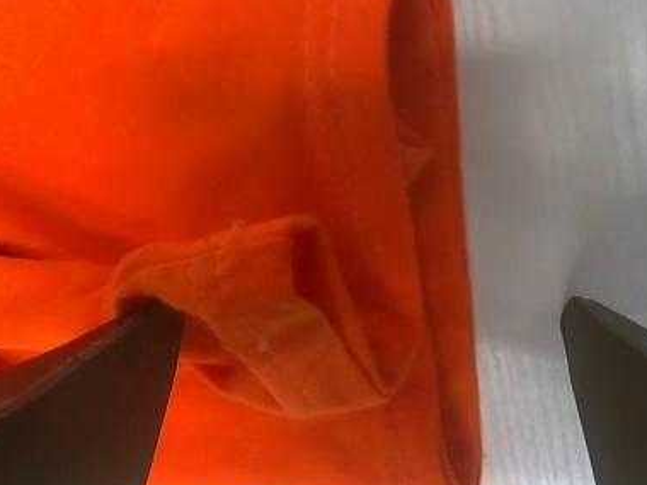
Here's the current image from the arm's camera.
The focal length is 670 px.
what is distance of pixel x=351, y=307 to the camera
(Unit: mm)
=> Roughly 136 mm.
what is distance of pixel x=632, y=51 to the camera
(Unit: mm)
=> Roughly 129 mm.
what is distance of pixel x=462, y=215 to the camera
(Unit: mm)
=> Roughly 147 mm.
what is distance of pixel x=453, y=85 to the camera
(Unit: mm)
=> Roughly 138 mm.
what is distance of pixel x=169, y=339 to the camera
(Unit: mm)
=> Roughly 146 mm.
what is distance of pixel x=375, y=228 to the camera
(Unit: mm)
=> Roughly 131 mm.
